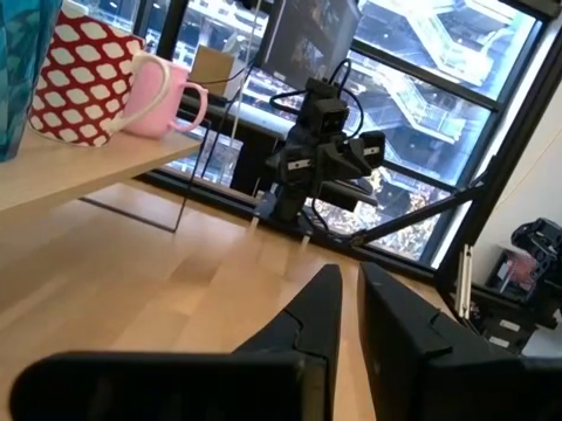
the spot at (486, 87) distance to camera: 2.47 metres
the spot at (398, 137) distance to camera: 2.62 metres
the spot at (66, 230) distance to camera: 0.49 metres
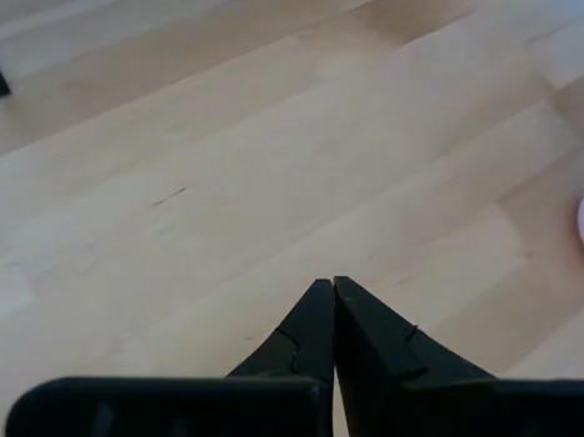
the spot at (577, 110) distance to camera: 0.34 metres
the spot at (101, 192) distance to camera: 0.25 metres
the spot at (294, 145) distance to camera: 0.28 metres
